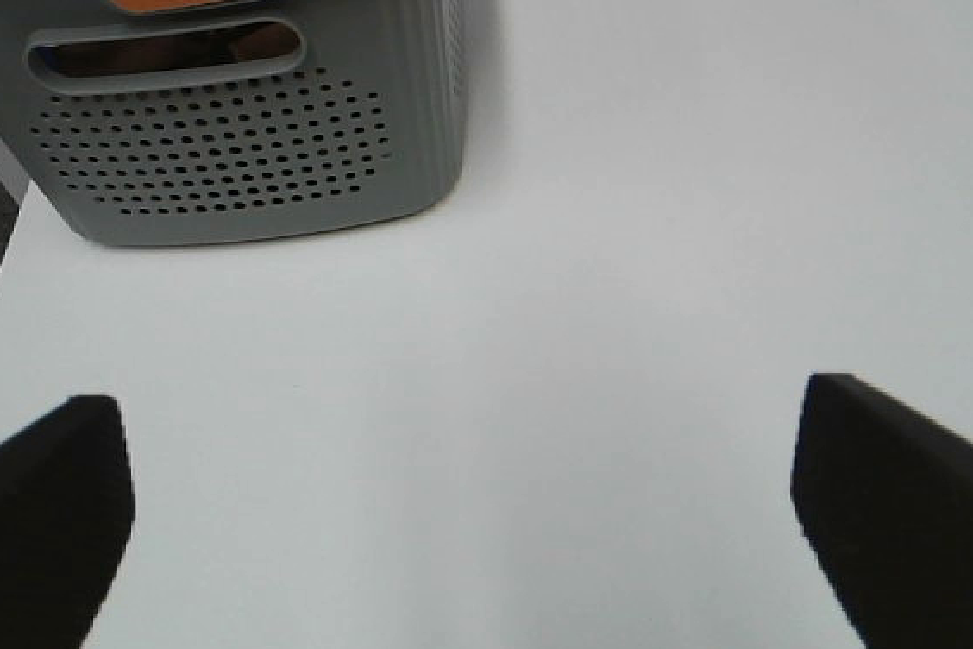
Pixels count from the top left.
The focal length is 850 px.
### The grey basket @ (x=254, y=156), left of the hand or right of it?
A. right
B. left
B.

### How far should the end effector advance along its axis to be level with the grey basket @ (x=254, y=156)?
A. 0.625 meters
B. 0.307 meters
B.

